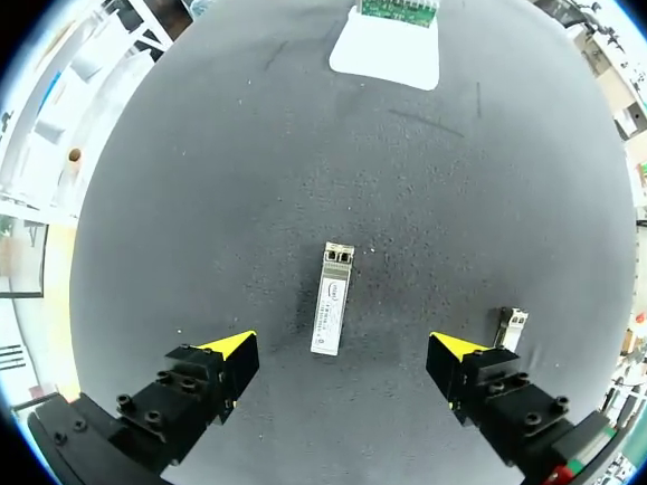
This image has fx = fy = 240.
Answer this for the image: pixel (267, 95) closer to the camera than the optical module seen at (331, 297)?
no
